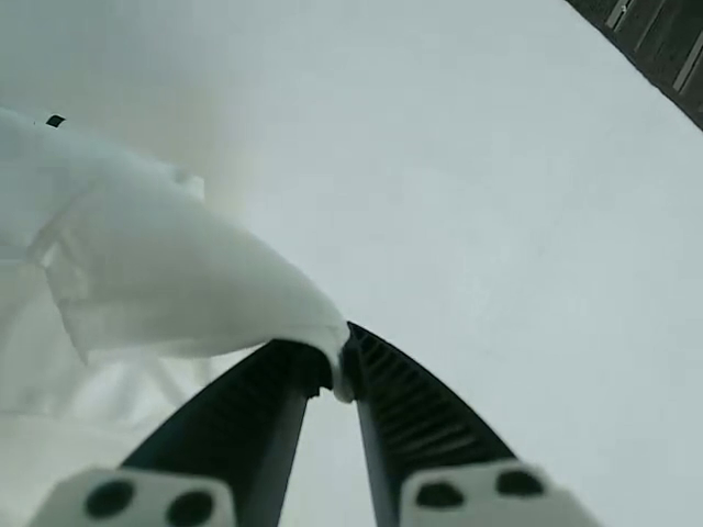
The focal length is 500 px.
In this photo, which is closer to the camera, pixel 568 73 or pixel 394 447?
pixel 394 447

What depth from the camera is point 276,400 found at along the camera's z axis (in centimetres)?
10.3

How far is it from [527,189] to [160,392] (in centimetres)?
21.5

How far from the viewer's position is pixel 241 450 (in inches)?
3.43

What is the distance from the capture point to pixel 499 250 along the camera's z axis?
0.901 feet

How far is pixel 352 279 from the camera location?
0.255 meters

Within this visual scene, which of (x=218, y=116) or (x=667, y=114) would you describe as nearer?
(x=218, y=116)

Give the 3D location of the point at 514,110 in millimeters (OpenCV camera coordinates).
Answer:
(94, -81, 278)

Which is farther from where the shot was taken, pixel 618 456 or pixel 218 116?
pixel 618 456

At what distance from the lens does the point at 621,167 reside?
0.970ft

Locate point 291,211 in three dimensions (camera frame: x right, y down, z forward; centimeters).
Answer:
(-2.7, -2.2, 24.7)

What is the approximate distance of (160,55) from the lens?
0.769 feet

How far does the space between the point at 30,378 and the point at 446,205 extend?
0.697 feet

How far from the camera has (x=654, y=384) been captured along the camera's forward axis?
299 mm

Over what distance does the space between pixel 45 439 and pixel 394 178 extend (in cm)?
20.2

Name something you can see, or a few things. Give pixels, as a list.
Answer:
- white shirt (176, 275)

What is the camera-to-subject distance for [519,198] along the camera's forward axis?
278mm

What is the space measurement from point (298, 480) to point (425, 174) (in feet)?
0.555
